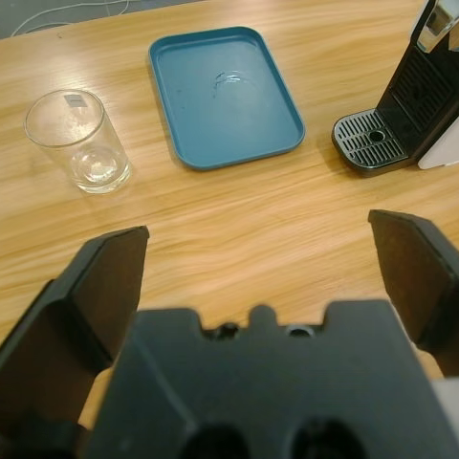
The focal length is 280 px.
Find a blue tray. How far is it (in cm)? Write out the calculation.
Location: (231, 114)
Opposite edges: (164, 110), (282, 79)
Span in the image = √((282 − 164)² + (110 − 79)²) = 122 px
Actual span ≈ 17.1 cm
Distance from the camera = focal length × actual span / span in the image = 280 × 17.1 / 122 = 39.2 cm
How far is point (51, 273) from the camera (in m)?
0.29
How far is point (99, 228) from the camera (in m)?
0.31
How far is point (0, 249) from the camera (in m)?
0.30
